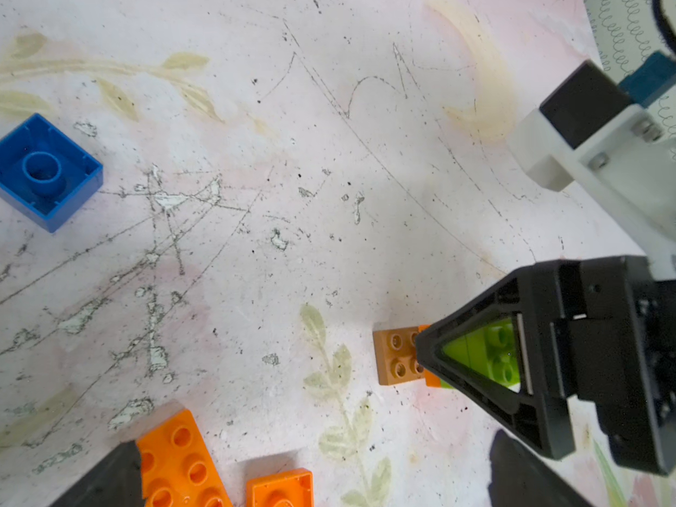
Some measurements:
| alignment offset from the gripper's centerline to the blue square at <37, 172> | 5 inches to the left, then 2 inches up |
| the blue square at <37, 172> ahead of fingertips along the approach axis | 4 inches |
